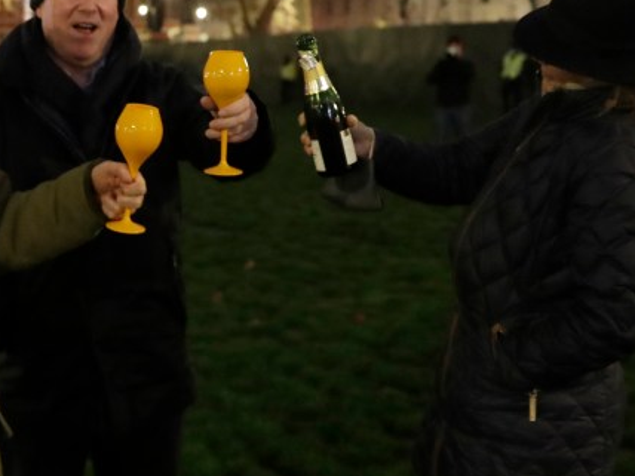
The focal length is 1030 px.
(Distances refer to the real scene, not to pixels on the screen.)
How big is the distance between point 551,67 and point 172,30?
220 ft

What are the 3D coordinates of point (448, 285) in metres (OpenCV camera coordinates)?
(1.03, 0.37, 8.43)

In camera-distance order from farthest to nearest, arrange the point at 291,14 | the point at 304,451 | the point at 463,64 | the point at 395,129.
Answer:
the point at 291,14 → the point at 395,129 → the point at 463,64 → the point at 304,451

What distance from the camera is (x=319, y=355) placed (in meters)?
6.69

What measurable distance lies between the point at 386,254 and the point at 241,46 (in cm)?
2232

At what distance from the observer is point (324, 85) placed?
288 centimetres

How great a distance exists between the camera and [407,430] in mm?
5474

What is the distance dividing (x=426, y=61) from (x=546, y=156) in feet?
85.9

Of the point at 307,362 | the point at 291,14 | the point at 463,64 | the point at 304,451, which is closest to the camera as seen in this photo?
the point at 304,451

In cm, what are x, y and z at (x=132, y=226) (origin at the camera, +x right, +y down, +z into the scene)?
(-44, -3, 242)

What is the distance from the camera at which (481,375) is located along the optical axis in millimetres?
2754

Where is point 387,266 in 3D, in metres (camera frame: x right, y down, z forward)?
(0.61, 0.24, 9.23)

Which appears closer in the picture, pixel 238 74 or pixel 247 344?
pixel 238 74

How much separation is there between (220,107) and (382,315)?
5041 mm

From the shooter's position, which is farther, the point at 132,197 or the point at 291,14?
the point at 291,14

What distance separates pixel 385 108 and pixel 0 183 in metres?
26.6

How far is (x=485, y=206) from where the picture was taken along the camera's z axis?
9.00 feet

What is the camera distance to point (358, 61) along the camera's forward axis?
98.2 feet

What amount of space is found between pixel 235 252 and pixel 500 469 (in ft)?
23.3

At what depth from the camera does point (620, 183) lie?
2524 millimetres

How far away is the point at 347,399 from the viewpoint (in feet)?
19.3

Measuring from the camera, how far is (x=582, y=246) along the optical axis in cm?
254

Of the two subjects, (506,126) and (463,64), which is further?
(463,64)
